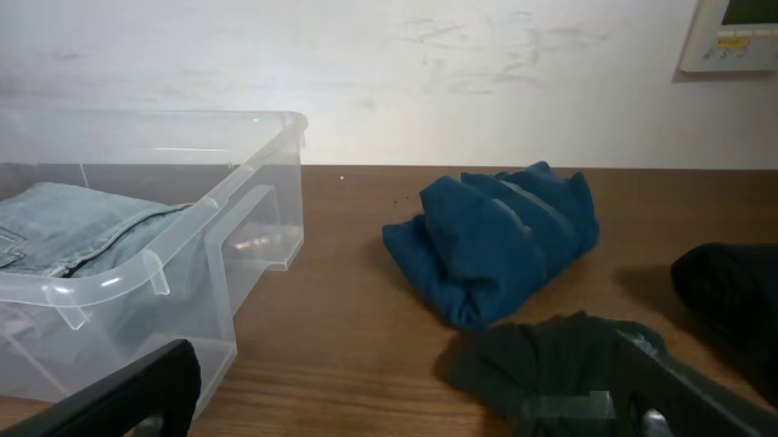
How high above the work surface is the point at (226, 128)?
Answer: It's 122 millimetres up.
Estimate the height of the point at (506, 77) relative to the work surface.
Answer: Its height is 132 millimetres.
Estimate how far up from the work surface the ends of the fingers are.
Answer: I'd estimate 166 millimetres.
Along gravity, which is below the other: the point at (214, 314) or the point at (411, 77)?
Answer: It's the point at (214, 314).
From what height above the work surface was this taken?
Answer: It's 244 millimetres up.
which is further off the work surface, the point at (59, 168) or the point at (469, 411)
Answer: It's the point at (59, 168).
